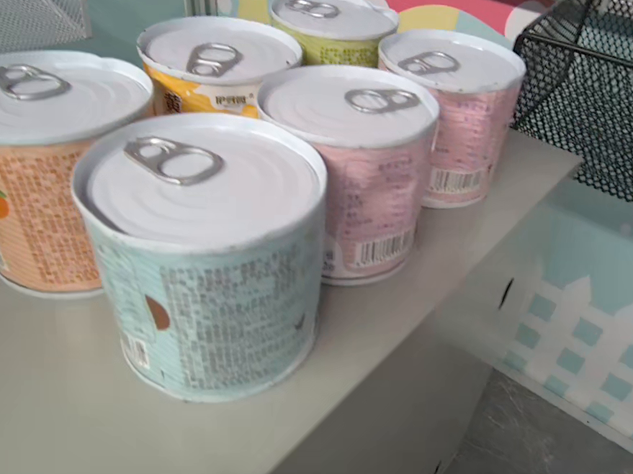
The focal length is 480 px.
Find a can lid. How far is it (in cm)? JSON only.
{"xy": [335, 15], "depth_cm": 28.1}
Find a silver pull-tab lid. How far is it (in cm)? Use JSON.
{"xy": [153, 153], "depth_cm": 15.8}
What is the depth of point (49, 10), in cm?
44.3
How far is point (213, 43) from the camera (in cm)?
22.9
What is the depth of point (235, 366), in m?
0.158
